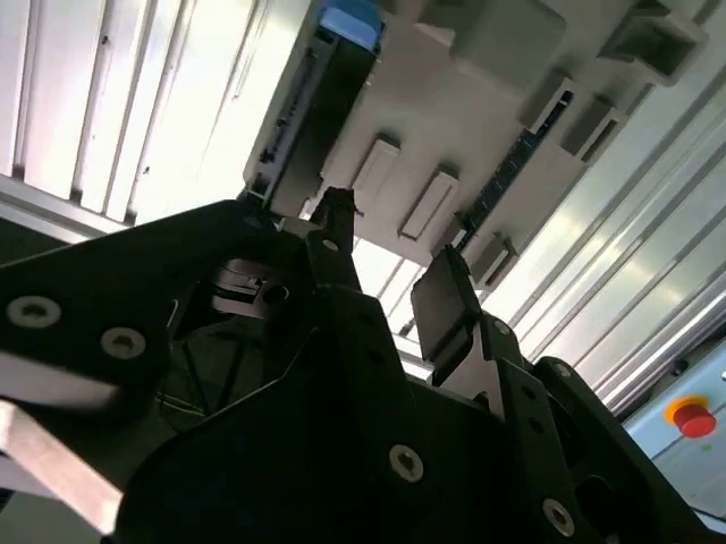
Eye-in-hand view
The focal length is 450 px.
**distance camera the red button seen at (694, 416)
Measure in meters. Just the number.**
0.379

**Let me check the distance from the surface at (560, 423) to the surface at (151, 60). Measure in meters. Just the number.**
0.304

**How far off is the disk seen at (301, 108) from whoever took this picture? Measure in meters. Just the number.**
0.149

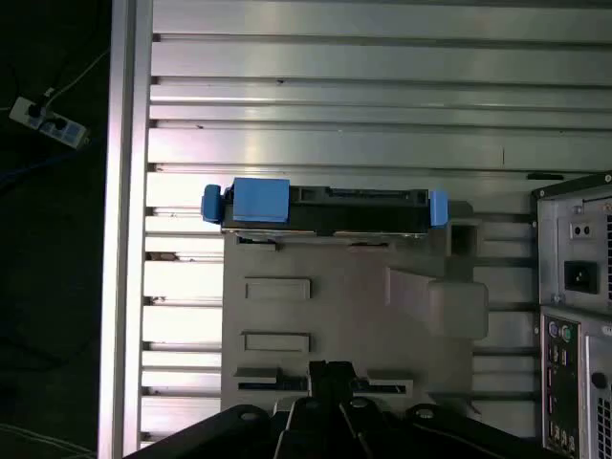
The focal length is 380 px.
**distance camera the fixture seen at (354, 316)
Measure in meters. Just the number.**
0.327

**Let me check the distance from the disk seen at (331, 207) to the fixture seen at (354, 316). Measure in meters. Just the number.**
0.169

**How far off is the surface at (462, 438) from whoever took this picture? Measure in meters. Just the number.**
0.098

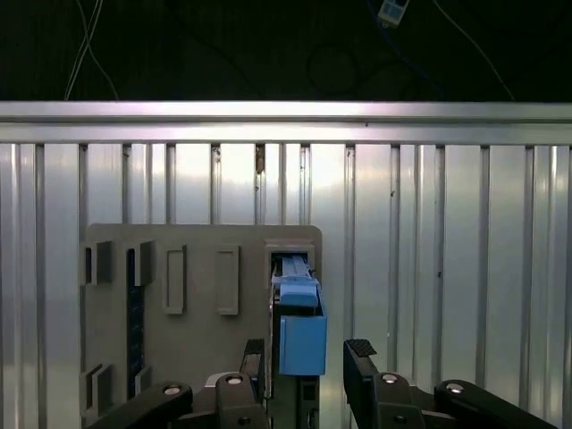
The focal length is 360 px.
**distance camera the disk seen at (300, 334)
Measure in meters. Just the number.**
0.157

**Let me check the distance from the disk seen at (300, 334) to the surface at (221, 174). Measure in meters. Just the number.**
0.194

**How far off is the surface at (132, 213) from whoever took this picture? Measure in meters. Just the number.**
0.318

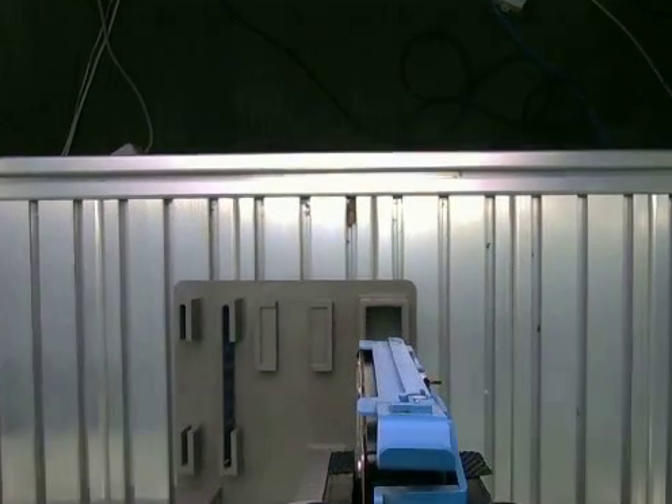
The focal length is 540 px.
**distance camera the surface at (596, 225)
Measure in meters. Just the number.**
0.449

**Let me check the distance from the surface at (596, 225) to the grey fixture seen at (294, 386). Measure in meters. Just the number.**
0.294

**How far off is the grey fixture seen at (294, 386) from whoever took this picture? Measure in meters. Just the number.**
0.459

